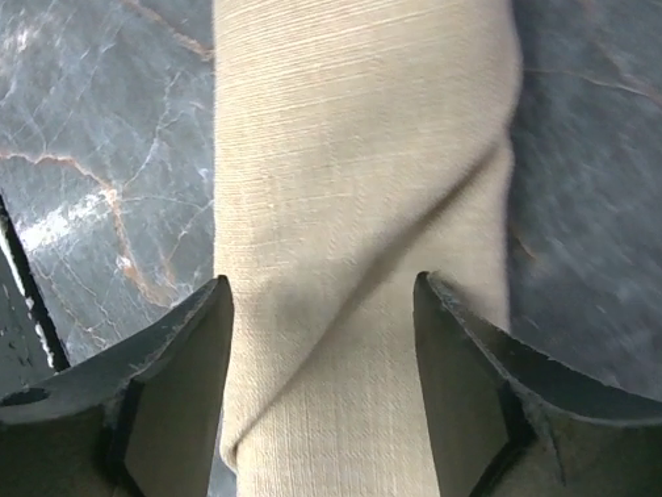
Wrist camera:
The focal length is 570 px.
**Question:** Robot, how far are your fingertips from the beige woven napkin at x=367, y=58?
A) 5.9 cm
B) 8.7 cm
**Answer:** A)

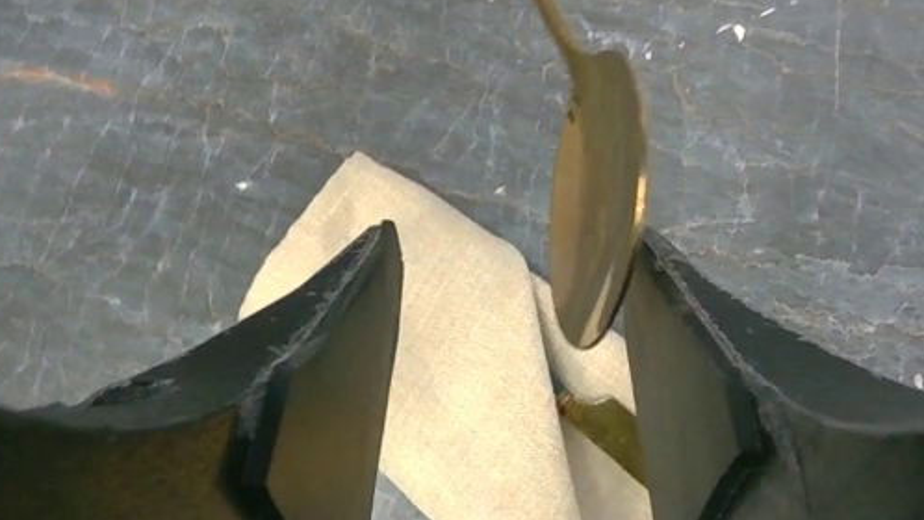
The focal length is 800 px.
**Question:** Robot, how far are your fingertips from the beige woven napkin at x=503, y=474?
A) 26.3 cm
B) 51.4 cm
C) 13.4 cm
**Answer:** C)

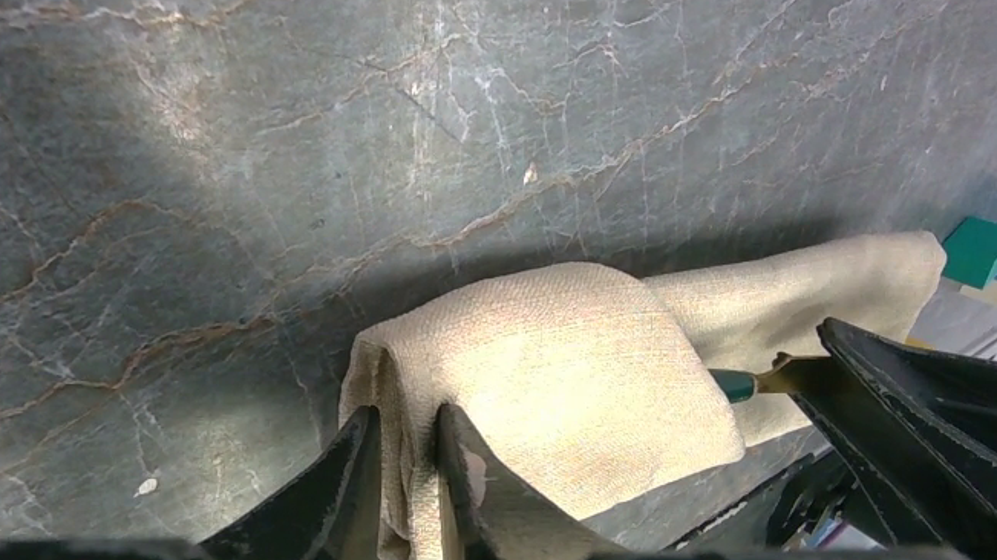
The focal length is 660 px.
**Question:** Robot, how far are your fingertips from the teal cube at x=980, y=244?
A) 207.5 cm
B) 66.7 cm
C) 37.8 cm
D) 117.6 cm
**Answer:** C)

